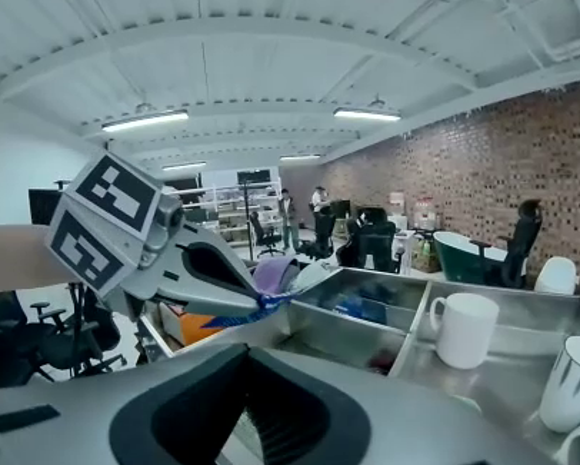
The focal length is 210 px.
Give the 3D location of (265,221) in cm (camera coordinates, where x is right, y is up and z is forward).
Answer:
(-49.9, 23.3, 431.4)

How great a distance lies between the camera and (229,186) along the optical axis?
421.2 centimetres

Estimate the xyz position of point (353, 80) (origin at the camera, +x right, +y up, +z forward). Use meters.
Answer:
(0.911, 2.039, 2.597)

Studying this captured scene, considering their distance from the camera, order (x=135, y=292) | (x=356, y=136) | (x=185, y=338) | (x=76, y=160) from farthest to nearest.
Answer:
(x=356, y=136) → (x=76, y=160) → (x=185, y=338) → (x=135, y=292)

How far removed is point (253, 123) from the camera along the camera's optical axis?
3694 millimetres

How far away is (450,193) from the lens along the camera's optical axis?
306.8 cm

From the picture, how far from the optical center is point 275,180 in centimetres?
432.5

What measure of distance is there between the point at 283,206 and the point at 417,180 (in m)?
2.508

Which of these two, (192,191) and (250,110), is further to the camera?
(192,191)

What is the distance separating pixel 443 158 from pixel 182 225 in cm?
404.0

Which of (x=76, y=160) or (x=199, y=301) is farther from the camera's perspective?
(x=76, y=160)

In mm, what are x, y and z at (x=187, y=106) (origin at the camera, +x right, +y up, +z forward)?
(-1466, 1907, 2737)

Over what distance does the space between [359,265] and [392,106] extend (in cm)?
299.2

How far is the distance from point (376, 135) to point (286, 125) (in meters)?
1.803

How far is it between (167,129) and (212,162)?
1.116m

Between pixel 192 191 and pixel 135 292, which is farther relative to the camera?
pixel 192 191

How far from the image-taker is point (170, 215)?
0.537 feet

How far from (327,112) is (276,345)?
12.339ft

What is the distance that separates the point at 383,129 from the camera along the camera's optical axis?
3924 millimetres

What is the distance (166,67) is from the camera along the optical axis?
1.771 m

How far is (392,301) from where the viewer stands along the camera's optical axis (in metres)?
0.493

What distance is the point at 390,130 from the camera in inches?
150.29

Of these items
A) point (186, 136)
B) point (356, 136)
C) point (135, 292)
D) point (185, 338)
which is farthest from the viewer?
point (356, 136)
